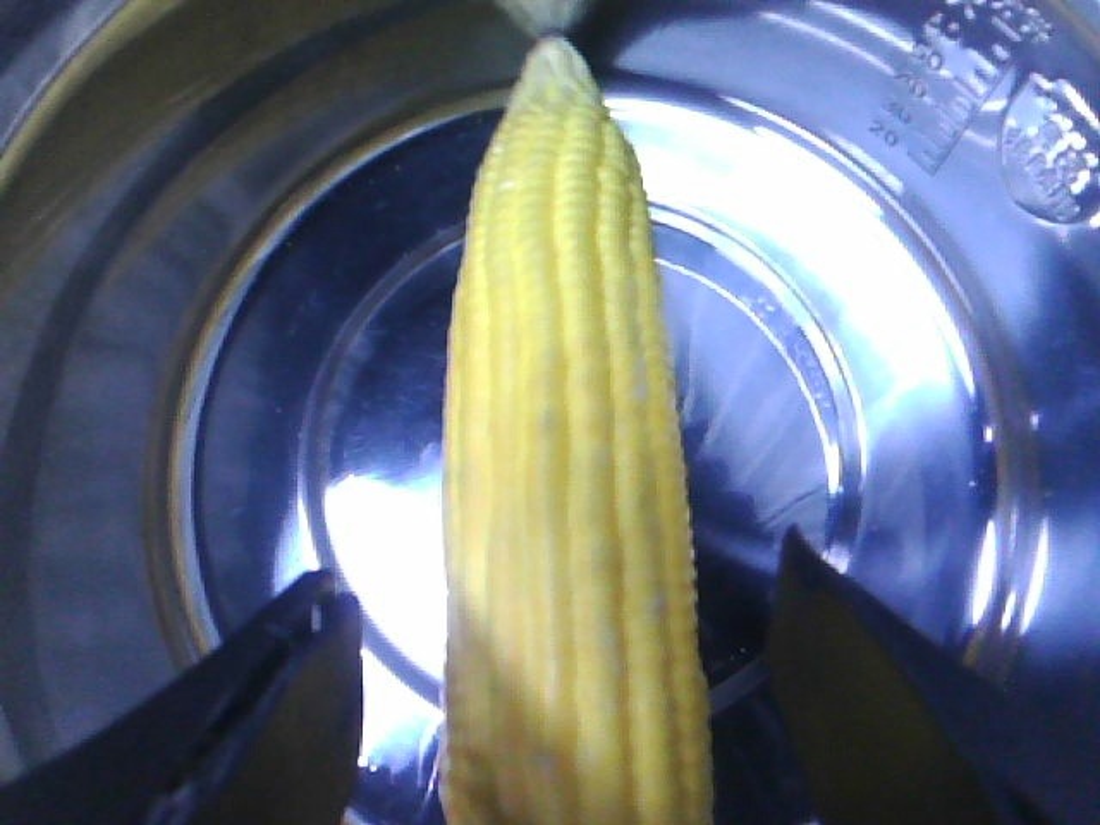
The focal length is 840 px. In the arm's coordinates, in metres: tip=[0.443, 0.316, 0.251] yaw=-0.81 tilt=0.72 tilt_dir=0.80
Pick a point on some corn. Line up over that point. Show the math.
Corn: pixel (576, 499)
Spot straight below the gripper: (566, 624)
Offset right in the picture: about 0.002 m
Offset up in the picture: about 0.016 m
Picture right, in the arm's axes = (cos(yaw), sin(yaw)) = (cos(-0.81), sin(-0.81)) = (0.689, -0.724)
Picture up, in the arm's axes = (-sin(yaw), cos(yaw)) = (0.724, 0.689)
Move = offset right * picture right + offset up * picture up = 0.002 * (0.689, -0.724) + 0.016 * (0.724, 0.689) = (0.013, 0.010) m
New position = tip + move = (0.443, 0.316) + (0.013, 0.010) = (0.456, 0.326) m
Distance to move = sqrt(0.013^2 + 0.010^2) = 0.016 m
Already lined up (within 0.02 m)? 0.016 < 0.02, so yes
